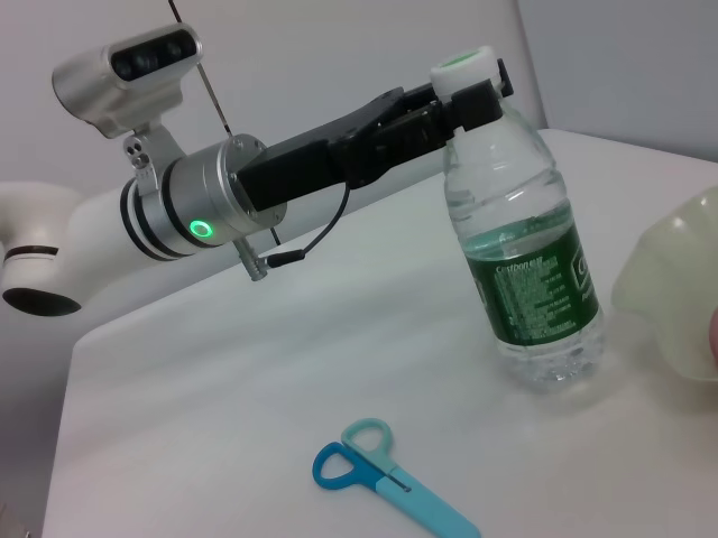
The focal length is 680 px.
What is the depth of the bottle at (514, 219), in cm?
36.2
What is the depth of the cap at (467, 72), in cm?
32.0
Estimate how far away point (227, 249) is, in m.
0.779
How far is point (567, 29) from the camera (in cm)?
70.9
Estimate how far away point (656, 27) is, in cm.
59.8
